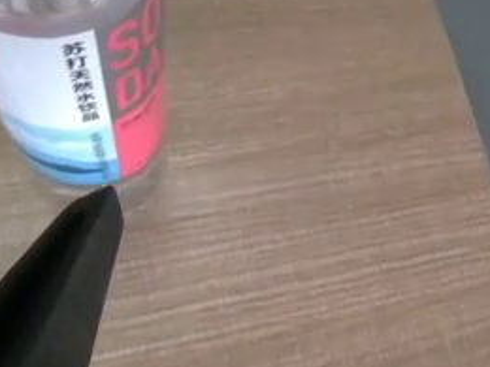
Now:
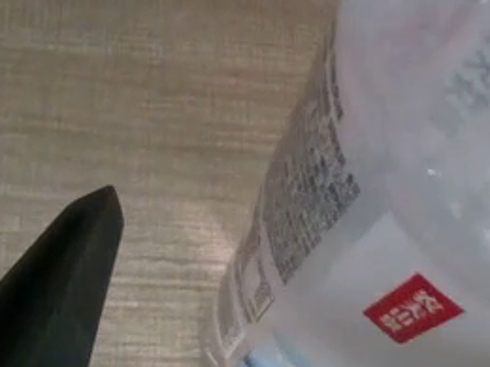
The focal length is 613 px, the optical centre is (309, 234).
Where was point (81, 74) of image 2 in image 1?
out of view
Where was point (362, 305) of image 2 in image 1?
out of view
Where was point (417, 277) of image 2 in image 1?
out of view
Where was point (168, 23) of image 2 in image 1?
out of view
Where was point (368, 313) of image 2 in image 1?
out of view
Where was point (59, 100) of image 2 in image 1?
out of view
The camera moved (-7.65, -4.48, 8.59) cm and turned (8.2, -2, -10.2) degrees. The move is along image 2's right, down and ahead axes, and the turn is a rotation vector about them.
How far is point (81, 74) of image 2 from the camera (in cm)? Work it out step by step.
Same point in image 1: out of view, so can't triangulate
Depth ≈ 21.4 cm
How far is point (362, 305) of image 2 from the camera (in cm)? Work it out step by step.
Same point in image 1: out of view, so can't triangulate
Depth ≈ 7.1 cm
